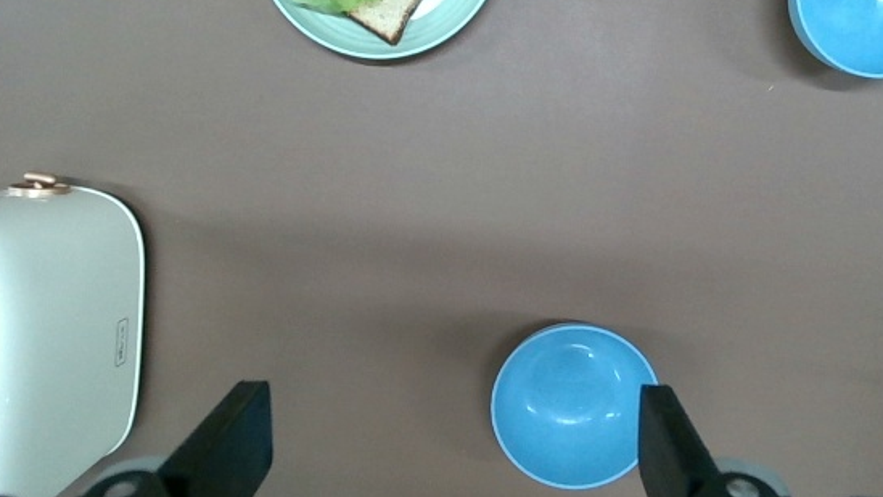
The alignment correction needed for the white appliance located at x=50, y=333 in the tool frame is 28.4 cm to the left and 7.1 cm down.
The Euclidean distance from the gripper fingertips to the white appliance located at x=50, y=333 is 37.7 cm.
